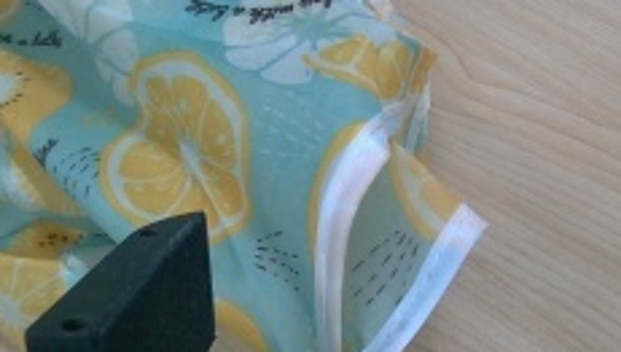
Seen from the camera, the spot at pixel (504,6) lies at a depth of 28.4 centimetres.
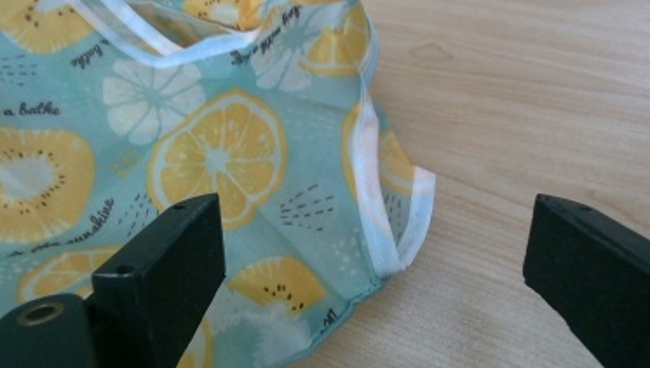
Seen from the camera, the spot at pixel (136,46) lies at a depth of 18.8 centimetres.
